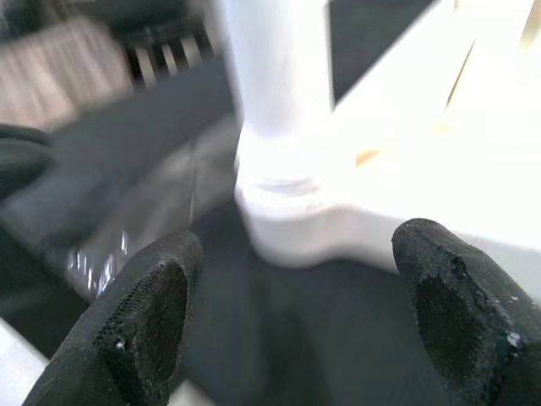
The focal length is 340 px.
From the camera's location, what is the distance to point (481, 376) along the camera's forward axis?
0.209ft

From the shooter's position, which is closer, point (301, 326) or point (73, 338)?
point (73, 338)

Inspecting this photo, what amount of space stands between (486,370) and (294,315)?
0.114m

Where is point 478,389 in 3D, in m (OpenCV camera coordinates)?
(0.039, 0.036, 0.064)

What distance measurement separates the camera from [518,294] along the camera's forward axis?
6.4 centimetres

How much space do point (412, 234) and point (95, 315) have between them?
7.5 cm

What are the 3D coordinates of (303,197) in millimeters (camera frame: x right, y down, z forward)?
(15, -1, 161)

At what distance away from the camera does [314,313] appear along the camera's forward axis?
0.168m

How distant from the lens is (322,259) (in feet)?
0.608

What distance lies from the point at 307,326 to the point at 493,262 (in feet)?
0.361

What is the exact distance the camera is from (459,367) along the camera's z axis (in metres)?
0.070

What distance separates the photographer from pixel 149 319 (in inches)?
2.66

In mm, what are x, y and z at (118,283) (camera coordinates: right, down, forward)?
(-30, 17, 68)

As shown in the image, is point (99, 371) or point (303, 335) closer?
point (99, 371)

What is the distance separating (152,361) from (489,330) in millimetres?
64

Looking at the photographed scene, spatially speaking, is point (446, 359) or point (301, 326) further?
point (301, 326)

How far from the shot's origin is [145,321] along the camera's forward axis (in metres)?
0.066

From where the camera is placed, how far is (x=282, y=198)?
161 mm

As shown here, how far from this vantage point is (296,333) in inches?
6.45

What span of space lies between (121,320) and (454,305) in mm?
66
